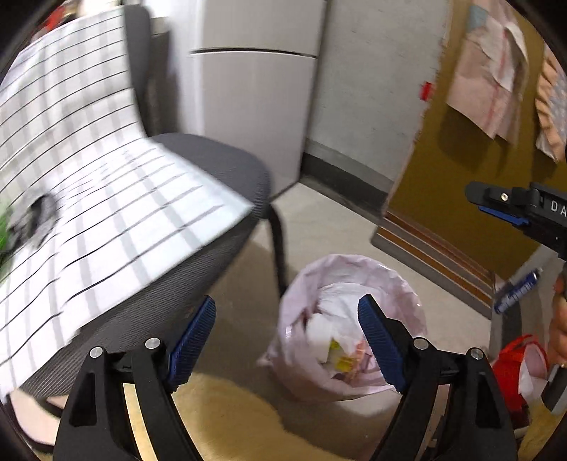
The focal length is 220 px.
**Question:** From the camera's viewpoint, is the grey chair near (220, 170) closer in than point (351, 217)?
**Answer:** Yes.

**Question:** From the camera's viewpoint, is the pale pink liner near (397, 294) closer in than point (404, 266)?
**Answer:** Yes.

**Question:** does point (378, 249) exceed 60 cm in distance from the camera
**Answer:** Yes.

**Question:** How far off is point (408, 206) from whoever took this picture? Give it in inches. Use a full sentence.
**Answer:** Point (408, 206) is at a depth of 31.2 in.

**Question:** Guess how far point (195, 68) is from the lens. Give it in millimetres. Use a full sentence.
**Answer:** Relative to the camera, point (195, 68) sits at a depth of 338 mm.

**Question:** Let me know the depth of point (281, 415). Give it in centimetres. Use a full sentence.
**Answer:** The camera sees point (281, 415) at a depth of 41.6 cm.

